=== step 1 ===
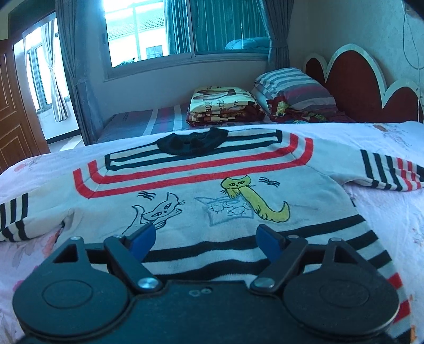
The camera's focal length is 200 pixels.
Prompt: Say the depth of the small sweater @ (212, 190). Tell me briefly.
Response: Roughly 0.30 m from the viewpoint.

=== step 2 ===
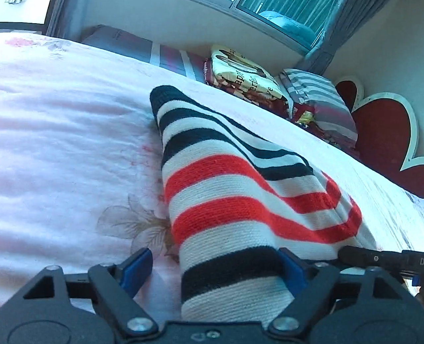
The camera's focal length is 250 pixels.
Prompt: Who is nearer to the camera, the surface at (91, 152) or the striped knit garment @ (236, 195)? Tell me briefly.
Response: The striped knit garment @ (236, 195).

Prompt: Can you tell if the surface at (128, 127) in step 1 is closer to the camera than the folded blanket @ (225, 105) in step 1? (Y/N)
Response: N

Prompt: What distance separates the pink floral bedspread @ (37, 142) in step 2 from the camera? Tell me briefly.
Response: Roughly 0.16 m.

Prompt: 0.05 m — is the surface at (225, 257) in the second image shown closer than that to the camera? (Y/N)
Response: N

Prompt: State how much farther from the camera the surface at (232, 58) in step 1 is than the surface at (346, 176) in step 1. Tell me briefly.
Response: The surface at (232, 58) in step 1 sits 1.33 m further back.

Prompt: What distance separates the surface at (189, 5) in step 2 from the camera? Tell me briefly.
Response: Its depth is about 1.42 m.

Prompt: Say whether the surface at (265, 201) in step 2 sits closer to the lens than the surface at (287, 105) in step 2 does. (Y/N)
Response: Y

